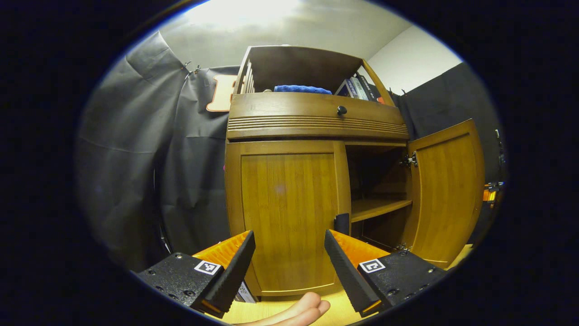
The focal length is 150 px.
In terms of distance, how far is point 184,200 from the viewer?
47.8 centimetres

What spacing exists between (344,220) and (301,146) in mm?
193

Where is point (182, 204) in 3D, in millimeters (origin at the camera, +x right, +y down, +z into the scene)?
(-444, 185, 465)

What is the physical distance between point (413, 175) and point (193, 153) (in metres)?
0.847

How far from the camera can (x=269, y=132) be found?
286 mm

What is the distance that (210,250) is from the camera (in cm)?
8.8

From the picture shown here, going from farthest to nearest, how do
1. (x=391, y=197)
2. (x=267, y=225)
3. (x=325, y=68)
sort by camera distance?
(x=325, y=68), (x=391, y=197), (x=267, y=225)

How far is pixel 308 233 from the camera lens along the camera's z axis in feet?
0.870

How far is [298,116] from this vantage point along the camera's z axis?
306 mm

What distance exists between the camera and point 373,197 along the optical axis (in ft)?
1.680

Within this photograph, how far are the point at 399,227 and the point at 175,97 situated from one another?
45.66 inches

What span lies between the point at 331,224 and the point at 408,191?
29.2 cm

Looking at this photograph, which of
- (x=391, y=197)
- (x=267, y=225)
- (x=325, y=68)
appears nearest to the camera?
(x=267, y=225)

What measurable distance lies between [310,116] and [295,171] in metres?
0.148

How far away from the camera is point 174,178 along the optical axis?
18.08 inches

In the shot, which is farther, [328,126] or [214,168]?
[214,168]

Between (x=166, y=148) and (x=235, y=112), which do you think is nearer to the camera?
(x=235, y=112)

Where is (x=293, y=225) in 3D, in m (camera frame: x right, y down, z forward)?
(0.009, 0.134, 0.264)

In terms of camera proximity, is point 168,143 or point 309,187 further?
point 168,143

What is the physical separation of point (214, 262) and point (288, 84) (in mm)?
862

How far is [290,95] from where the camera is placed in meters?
0.324

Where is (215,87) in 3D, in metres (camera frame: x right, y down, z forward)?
(-0.430, -0.523, 0.657)

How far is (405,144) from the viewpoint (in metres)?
0.339
